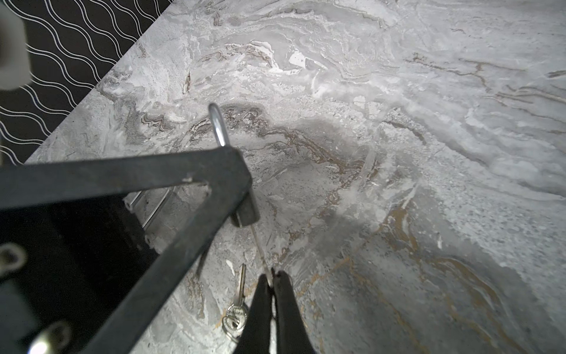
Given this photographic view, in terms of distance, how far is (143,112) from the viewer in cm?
33.4

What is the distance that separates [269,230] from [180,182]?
126mm

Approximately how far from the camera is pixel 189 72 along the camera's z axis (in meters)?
0.342

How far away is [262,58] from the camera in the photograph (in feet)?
0.954

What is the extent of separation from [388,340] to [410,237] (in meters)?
0.064

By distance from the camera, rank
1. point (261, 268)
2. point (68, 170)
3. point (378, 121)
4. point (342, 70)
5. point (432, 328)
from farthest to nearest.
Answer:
point (342, 70) → point (378, 121) → point (261, 268) → point (432, 328) → point (68, 170)

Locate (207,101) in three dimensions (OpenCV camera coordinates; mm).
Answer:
(-96, -97, 290)

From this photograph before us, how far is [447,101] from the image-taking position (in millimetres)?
175

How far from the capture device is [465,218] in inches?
5.37

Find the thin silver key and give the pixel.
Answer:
[258,245]

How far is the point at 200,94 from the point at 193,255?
288mm

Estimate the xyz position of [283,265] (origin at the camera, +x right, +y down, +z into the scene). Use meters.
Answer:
(0.009, 0.071, 0.162)

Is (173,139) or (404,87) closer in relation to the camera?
(404,87)

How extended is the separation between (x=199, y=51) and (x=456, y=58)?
1.219 ft

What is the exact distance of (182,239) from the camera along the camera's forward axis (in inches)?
2.42

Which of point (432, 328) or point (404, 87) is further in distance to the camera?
point (404, 87)

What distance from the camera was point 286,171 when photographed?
197 millimetres

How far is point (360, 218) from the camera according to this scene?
15.8 centimetres
